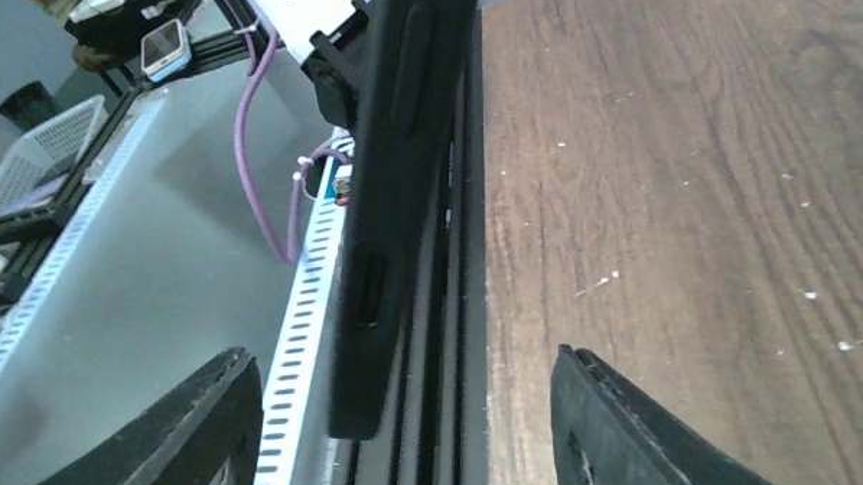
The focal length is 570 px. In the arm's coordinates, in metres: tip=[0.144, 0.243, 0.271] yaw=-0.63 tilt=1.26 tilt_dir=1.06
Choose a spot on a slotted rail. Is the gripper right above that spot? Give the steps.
Slotted rail: pixel (300, 325)
Going straight down, the gripper lands: below the picture
Offset right in the picture: about -0.186 m
Offset up in the picture: about 0.203 m
Picture right, in the arm's axes = (cos(yaw), sin(yaw)) = (cos(-0.63), sin(-0.63)) = (0.808, -0.589)
Picture up, in the arm's axes = (-sin(yaw), cos(yaw)) = (0.589, 0.808)
Move = offset right * picture right + offset up * picture up = -0.186 * (0.808, -0.589) + 0.203 * (0.589, 0.808) = (-0.031, 0.274) m
Target = tip + move = (0.144, 0.243) + (-0.031, 0.274) = (0.113, 0.517) m
Distance to move = sqrt((-0.031)^2 + 0.274^2) = 0.276 m
Lined up (within 0.02 m)? 0.276 >= 0.02, so no
